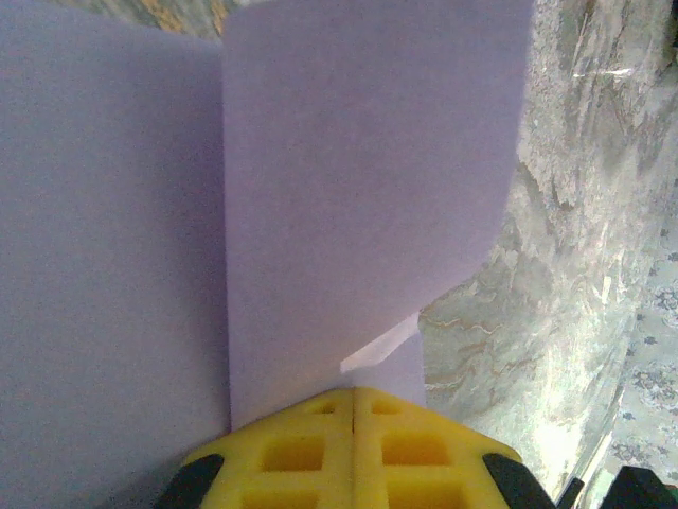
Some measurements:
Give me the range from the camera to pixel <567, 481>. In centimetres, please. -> 38.9 cm
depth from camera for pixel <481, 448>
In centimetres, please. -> 6.4 cm
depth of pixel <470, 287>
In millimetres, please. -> 130 mm
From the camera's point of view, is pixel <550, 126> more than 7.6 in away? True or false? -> False
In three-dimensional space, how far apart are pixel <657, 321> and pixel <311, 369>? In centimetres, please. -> 63.2 cm
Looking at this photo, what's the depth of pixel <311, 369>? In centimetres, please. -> 7.5 cm
